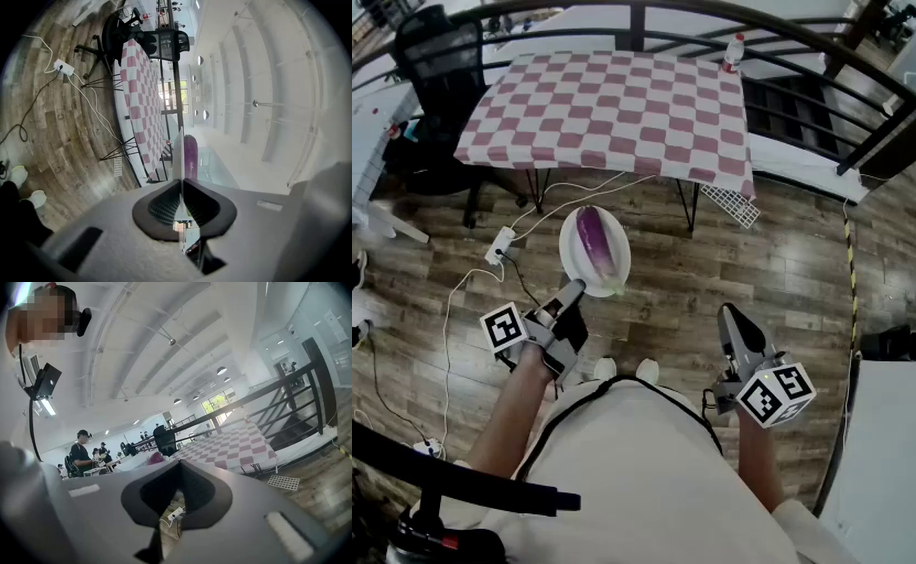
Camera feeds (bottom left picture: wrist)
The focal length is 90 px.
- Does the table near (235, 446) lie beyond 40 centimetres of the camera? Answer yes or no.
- yes
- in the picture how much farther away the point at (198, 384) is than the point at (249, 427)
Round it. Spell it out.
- five hundred fifteen centimetres
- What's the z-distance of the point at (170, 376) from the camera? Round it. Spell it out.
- four hundred ninety centimetres
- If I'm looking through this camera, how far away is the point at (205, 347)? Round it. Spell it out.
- three hundred forty-seven centimetres
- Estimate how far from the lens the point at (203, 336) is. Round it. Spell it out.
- two hundred seventy-four centimetres
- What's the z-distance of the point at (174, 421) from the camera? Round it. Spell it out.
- five hundred sixty-four centimetres
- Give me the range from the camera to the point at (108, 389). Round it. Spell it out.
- three hundred fifty-two centimetres
